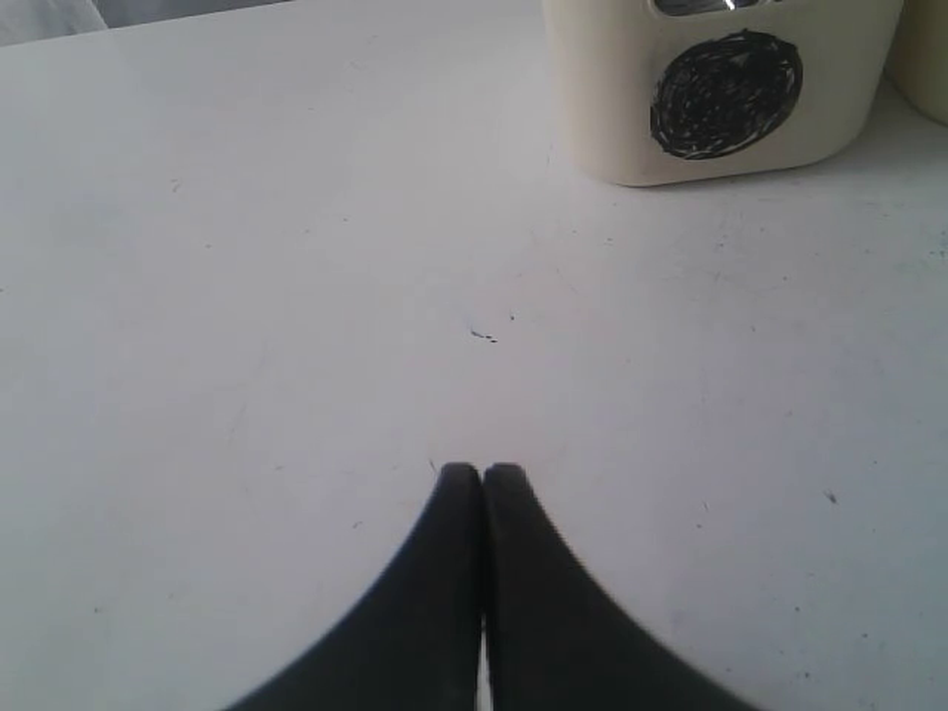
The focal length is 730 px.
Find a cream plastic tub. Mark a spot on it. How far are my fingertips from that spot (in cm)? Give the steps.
Where the fingertips would meet: pixel (481, 517), depth ≈ 12.0 cm
Cream plastic tub: pixel (676, 97), depth ≈ 32.9 cm
Ahead = object depth - fingertip depth = 32.9 - 12.0 = 20.9 cm
Right of the fingertips ≈ 9.0 cm
Down from the fingertips ≈ -13.3 cm
Straight-line distance = sqrt(ahead^2 + right^2 + down^2) = sqrt(20.9^2 + 9.0^2 + (-13.3)^2) = 26.4 cm
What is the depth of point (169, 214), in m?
0.432
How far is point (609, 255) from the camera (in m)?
0.345
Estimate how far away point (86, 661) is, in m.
0.240
